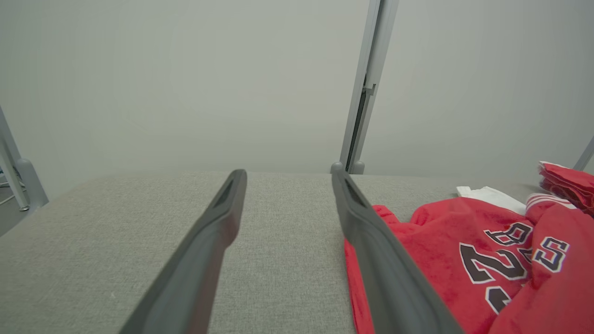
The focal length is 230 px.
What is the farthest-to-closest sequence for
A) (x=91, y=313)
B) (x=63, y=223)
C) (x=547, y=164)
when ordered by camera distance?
1. (x=547, y=164)
2. (x=63, y=223)
3. (x=91, y=313)

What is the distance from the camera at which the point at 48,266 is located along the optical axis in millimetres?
217

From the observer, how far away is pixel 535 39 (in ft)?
2.196

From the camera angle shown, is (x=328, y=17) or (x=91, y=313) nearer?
(x=91, y=313)

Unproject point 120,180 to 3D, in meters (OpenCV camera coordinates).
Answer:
(-0.307, 0.035, 0.392)

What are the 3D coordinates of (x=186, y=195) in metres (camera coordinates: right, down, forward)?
(-0.168, 0.053, 0.349)

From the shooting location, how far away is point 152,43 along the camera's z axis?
0.575 metres

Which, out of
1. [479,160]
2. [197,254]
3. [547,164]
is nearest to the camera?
[197,254]

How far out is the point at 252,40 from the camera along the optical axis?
1.963ft

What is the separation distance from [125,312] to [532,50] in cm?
114.1

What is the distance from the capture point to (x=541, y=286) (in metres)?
0.199

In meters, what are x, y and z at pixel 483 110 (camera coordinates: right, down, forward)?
(0.648, -0.174, 0.764)

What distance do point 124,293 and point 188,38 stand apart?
59.2cm

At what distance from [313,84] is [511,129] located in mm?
759

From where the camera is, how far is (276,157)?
757 mm

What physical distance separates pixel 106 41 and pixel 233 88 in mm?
331

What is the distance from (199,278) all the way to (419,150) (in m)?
0.895

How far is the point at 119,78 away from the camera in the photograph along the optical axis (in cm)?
60.1

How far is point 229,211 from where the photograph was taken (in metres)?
0.082

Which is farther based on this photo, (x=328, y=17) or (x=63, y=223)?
(x=328, y=17)

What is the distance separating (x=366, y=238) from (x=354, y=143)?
751mm

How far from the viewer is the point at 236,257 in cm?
24.3

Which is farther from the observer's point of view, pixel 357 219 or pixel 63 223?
pixel 63 223
